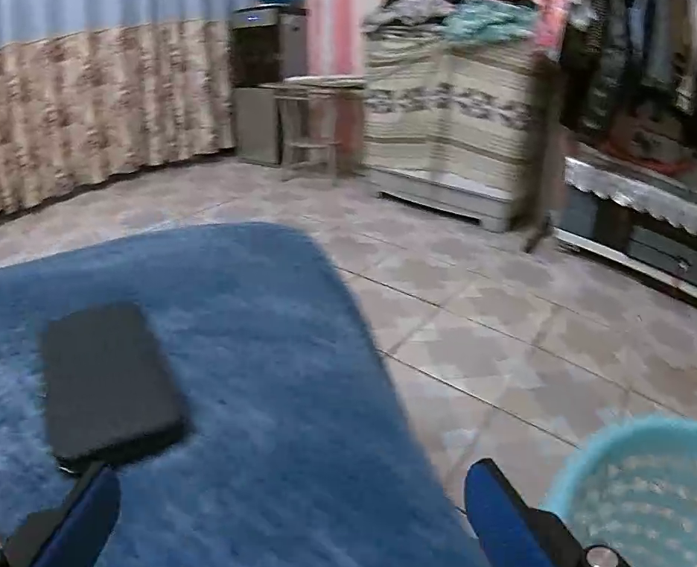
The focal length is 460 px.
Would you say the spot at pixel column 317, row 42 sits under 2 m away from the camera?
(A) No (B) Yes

A

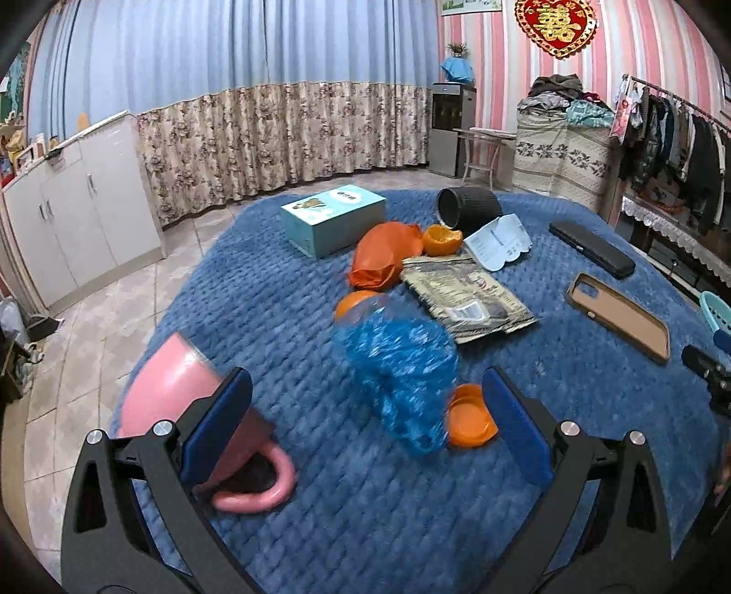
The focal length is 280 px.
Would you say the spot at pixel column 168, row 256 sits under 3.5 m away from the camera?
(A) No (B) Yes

B

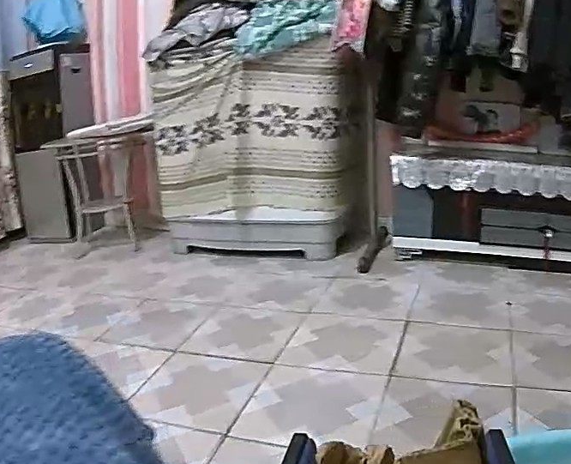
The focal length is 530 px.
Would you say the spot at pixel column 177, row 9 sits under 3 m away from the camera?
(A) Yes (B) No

A

